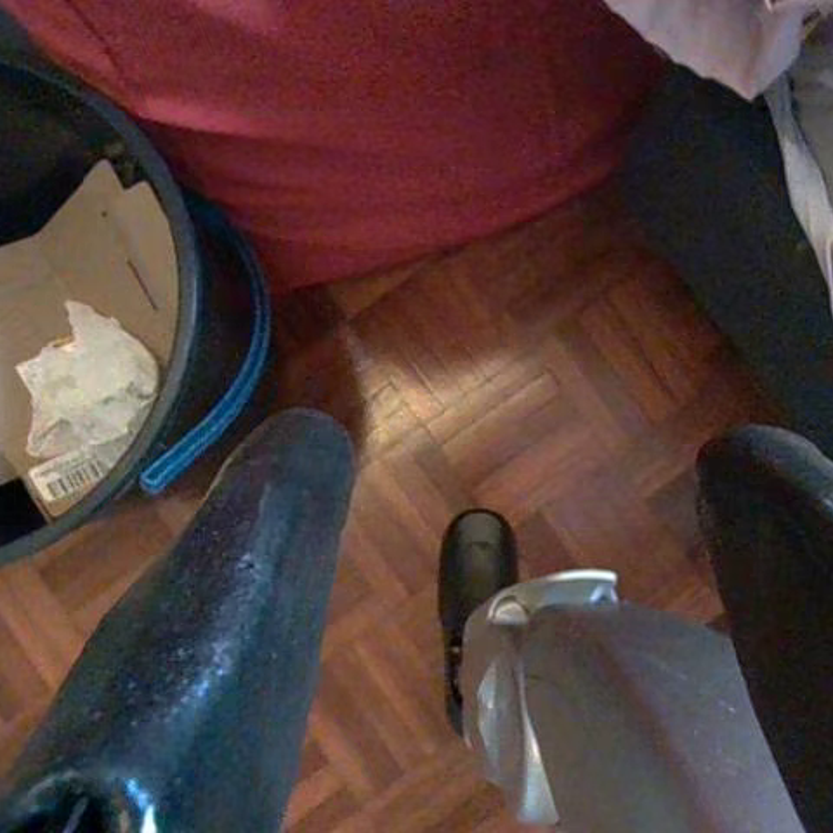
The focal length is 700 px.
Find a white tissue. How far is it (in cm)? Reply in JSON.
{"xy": [92, 382], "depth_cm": 49.9}
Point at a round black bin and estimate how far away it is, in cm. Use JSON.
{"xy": [11, 134], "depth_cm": 45.4}
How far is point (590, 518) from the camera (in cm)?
64.4
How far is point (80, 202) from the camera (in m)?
0.486
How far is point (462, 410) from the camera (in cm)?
65.1
